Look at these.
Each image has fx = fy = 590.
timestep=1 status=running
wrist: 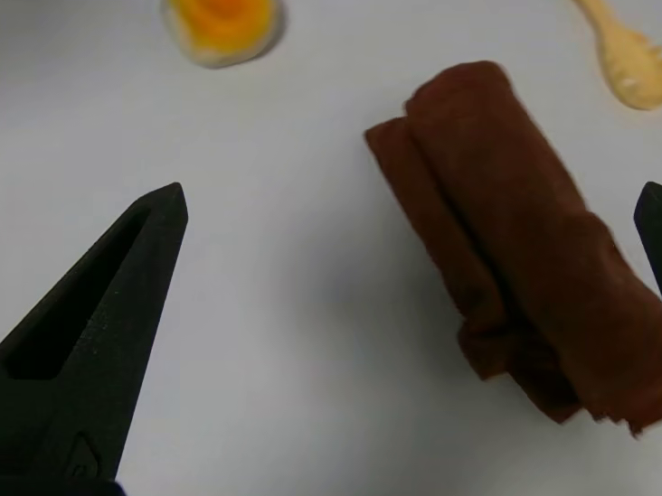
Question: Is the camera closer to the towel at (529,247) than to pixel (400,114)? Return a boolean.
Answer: true

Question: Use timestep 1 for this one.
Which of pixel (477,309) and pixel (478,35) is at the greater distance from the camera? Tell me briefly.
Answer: Farther: pixel (478,35)

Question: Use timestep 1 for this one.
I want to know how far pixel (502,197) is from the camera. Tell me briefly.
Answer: Somewhere near 28.1 cm.

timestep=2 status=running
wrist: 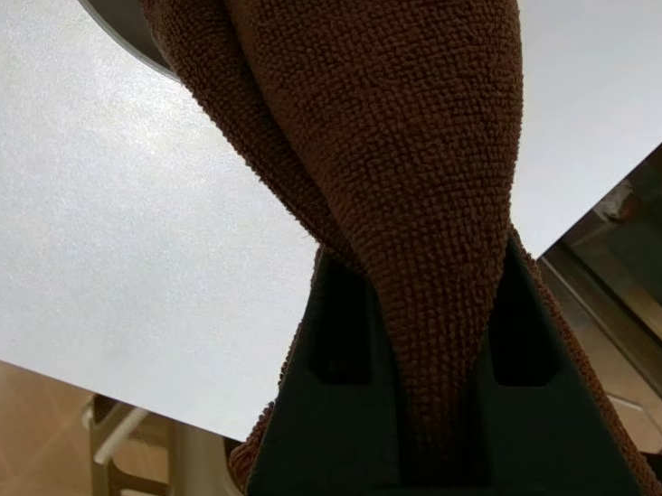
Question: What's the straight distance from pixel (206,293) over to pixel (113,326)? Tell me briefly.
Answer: Looks like 4.5 cm.

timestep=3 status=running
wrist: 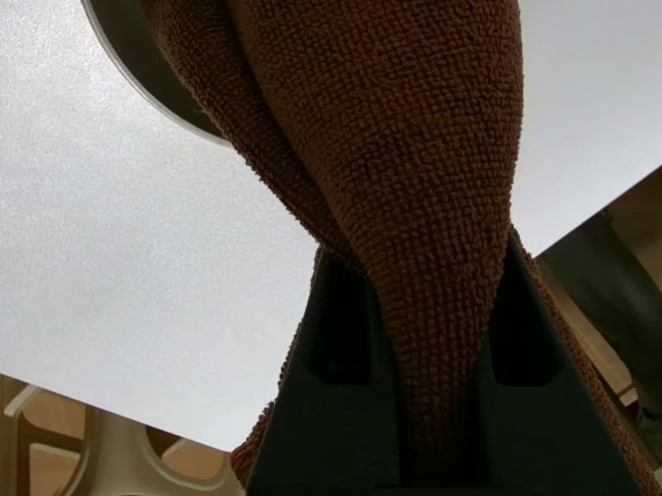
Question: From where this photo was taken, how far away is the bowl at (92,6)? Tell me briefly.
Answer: Approximately 13.8 cm.

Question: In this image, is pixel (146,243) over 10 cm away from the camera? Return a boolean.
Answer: true

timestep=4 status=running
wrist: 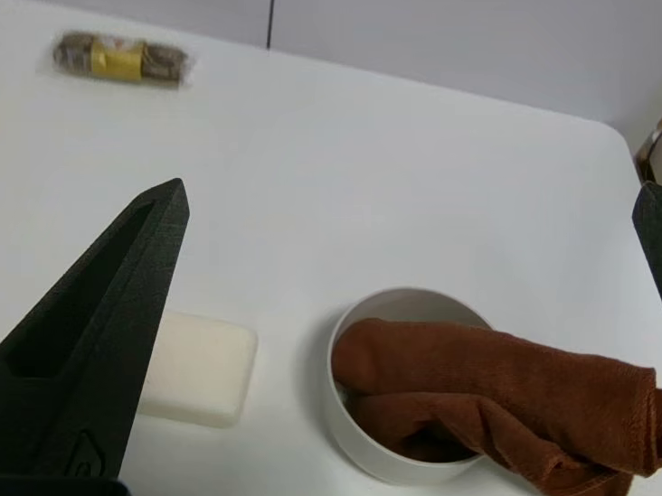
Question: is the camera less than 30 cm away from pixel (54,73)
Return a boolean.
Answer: false

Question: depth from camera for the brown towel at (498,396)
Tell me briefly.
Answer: Looks like 28.6 cm.

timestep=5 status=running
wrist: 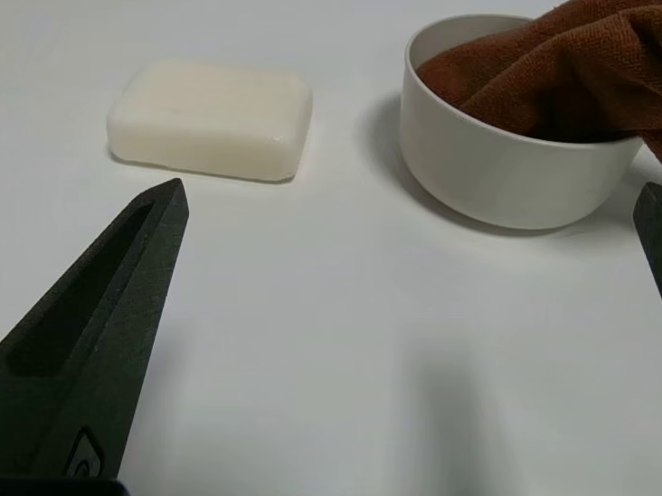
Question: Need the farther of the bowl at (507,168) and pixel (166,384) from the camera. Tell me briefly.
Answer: That would be the bowl at (507,168).

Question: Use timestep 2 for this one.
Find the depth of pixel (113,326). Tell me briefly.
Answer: I'd estimate 28.1 cm.

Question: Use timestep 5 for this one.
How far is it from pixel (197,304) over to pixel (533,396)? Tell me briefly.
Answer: They're about 12.8 cm apart.

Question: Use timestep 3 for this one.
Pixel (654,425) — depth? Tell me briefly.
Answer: 130.6 cm or so.

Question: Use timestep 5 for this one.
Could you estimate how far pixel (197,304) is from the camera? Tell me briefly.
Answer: About 22.7 cm from the camera.

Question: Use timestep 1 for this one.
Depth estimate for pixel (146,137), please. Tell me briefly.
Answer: Roughly 32.7 cm.

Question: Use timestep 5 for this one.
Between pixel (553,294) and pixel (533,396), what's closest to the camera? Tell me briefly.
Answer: Pixel (533,396) is in front.

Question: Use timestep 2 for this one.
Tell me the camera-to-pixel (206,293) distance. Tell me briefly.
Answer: Around 28.7 cm.

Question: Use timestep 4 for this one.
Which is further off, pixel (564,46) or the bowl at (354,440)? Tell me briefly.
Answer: Pixel (564,46) is deeper.

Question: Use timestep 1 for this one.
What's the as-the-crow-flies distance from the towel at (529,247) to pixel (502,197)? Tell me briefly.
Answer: ~2.8 cm

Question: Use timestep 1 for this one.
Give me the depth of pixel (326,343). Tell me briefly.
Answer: 29.7 cm, roughly.

